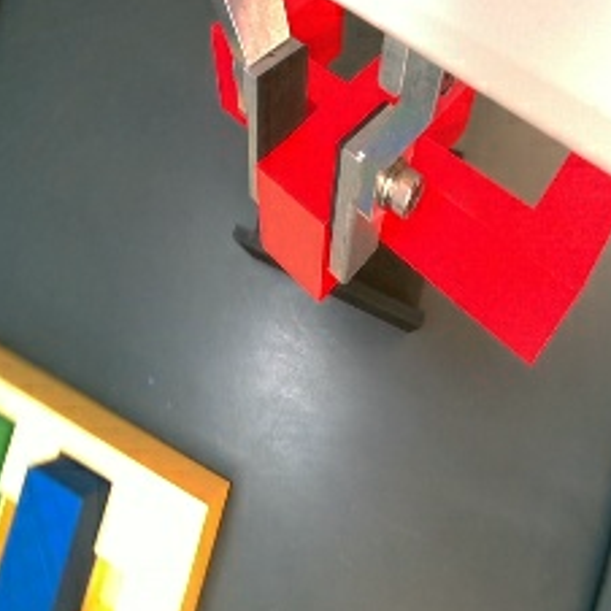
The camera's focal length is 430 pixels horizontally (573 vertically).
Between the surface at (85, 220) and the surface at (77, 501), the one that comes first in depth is the surface at (77, 501).
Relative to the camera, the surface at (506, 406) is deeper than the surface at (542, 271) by 15.0 centimetres.
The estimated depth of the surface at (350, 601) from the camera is 28.6 centimetres.
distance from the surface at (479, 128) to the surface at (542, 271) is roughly 19.2 centimetres
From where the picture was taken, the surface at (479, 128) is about 30.2 centimetres away.
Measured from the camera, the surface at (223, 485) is 28.5 centimetres away.
